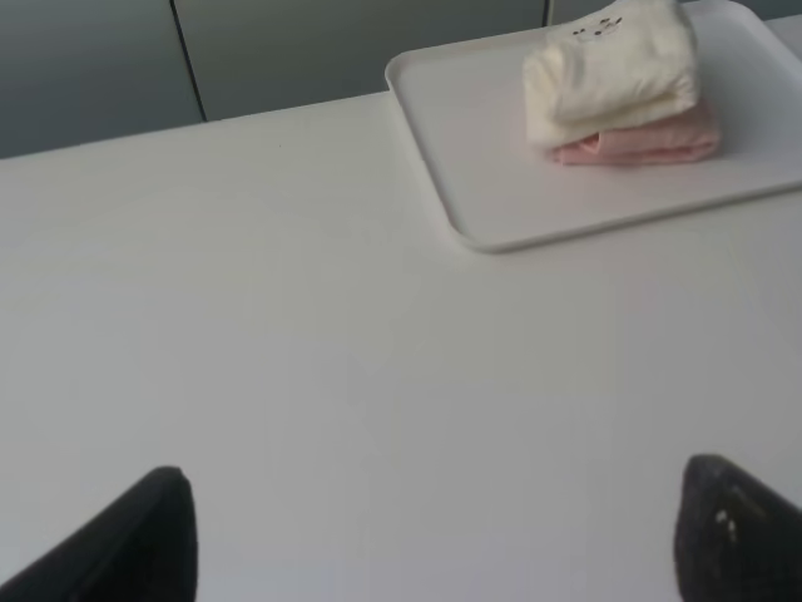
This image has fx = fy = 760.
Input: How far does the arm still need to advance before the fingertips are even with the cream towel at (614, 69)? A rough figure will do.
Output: Approx. 415 mm
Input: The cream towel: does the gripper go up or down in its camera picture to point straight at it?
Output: Up
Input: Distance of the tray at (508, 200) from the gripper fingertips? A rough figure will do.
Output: Approx. 440 mm
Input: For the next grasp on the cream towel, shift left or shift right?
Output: Right
